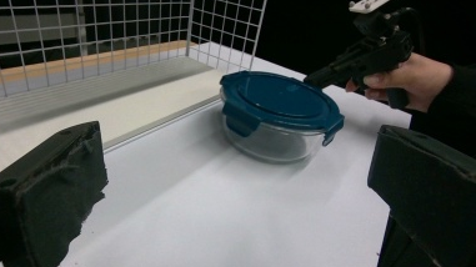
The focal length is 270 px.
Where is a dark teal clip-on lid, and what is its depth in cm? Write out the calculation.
Location: (266, 97)
Opposite edges: (224, 101), (340, 113)
Span in pixels = √((340 − 224)² + (113 − 101)²) = 117 px
Actual span ≈ 14.3 cm
Depth = focal length × actual span / span in pixels = 270 × 14.3 / 117 = 33.0 cm
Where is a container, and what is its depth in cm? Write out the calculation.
Location: (281, 117)
Opposite edges: (223, 117), (342, 117)
Span in pixels = 342 − 223 = 119 px
Actual span ≈ 14.2 cm
Depth = focal length × actual span / span in pixels = 270 × 14.2 / 119 = 32.2 cm
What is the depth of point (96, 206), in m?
0.239
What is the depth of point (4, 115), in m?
0.303
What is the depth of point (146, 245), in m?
0.215
